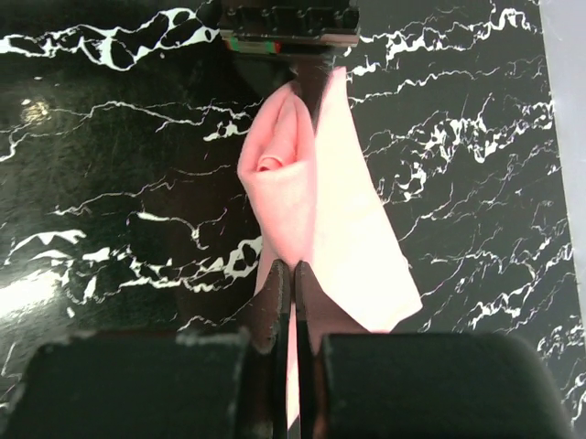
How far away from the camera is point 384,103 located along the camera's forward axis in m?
0.339

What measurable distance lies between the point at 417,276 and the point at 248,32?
279 millimetres

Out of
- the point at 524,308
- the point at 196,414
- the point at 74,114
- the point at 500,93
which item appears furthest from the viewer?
the point at 524,308

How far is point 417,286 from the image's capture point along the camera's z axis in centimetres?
36.6

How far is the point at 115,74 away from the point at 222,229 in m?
0.118

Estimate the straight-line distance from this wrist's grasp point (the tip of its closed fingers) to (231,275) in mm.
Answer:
121

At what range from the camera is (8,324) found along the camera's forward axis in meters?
0.193

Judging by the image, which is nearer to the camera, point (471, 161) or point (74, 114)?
point (74, 114)

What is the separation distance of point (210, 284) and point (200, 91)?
13.5 cm

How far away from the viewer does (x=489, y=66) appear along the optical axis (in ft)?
1.421

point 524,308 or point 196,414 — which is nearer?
point 196,414

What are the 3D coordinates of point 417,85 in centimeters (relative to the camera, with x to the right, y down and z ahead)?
(12.4, -14.1, 36.4)

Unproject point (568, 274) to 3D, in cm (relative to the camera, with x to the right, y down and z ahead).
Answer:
(42.3, 8.0, 55.3)

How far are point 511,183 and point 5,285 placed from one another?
1.709 feet

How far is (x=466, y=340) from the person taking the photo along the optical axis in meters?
0.034

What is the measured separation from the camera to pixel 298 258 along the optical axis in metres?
0.146

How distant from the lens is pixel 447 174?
39.1cm

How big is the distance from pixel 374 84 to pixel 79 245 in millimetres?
275

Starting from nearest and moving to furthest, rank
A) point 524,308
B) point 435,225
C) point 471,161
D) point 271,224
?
point 271,224, point 435,225, point 471,161, point 524,308

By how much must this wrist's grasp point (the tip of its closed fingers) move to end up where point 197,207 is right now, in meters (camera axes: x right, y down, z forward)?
(-0.067, -0.031, 0.098)

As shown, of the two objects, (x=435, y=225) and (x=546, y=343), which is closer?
(x=435, y=225)

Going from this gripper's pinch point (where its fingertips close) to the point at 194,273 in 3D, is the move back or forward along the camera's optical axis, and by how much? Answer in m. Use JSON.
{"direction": "forward", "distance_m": 0.097}

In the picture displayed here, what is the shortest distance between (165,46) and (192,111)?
0.145 feet

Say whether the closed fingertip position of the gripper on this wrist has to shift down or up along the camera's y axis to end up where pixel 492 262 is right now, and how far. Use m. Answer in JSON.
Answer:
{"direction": "down", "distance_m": 0.029}

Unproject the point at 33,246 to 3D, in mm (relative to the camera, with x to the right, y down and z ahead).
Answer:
(-147, 13, 198)

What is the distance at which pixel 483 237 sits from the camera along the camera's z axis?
0.429 m

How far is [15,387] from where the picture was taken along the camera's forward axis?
0.637ft
